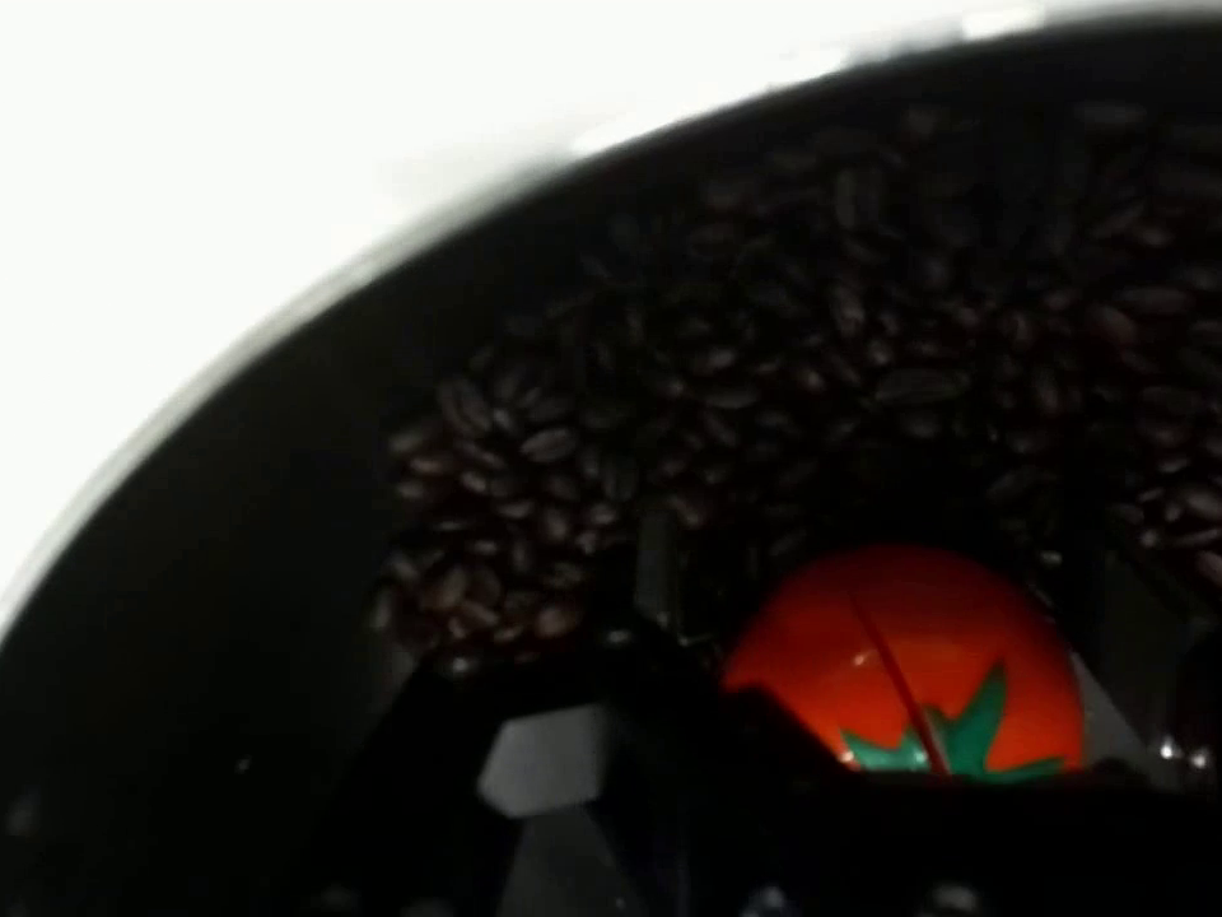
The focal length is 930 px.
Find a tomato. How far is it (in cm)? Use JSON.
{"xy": [898, 645], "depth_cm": 14.4}
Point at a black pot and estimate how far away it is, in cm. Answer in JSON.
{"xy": [163, 708], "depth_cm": 13.6}
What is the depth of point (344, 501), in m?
0.16
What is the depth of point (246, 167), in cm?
17.6
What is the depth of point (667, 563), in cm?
14.2
